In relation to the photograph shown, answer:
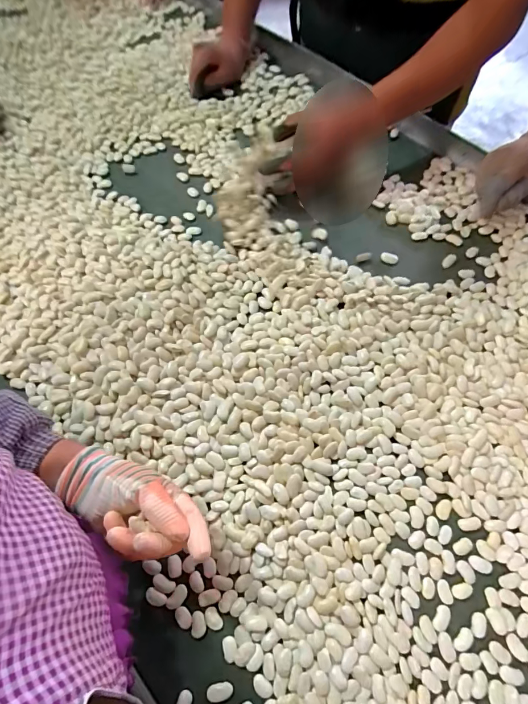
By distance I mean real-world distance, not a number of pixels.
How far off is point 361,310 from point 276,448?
228 mm

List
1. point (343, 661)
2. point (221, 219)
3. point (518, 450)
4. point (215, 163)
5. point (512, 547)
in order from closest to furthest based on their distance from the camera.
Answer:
point (343, 661) → point (512, 547) → point (518, 450) → point (221, 219) → point (215, 163)

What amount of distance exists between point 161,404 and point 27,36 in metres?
1.005

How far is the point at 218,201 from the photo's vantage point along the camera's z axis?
624 mm

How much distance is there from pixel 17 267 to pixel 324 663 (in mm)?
652

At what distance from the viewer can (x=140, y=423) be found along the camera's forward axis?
1.463 ft

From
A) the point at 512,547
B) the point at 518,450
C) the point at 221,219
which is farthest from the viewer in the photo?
the point at 221,219

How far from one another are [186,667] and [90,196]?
0.701m

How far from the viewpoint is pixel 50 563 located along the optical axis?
21.8cm

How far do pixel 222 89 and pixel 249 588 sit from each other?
88.9 centimetres

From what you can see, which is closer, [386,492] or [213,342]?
[386,492]

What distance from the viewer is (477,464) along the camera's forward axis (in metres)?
0.415

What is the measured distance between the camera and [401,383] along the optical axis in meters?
0.474

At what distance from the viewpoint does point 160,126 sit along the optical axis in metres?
0.771

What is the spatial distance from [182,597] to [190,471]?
131 millimetres

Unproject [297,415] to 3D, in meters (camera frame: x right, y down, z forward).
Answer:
(0.042, 0.084, 0.452)

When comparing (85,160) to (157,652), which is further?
(85,160)

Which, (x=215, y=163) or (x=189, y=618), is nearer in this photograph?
(x=189, y=618)

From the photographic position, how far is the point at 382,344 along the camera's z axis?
506 millimetres

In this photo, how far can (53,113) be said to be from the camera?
2.702ft

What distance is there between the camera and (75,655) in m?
0.199

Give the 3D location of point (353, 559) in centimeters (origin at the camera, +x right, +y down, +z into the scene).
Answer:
(9.6, 22.6, 37.0)

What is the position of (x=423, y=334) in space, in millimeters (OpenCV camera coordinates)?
(214, -17, 506)
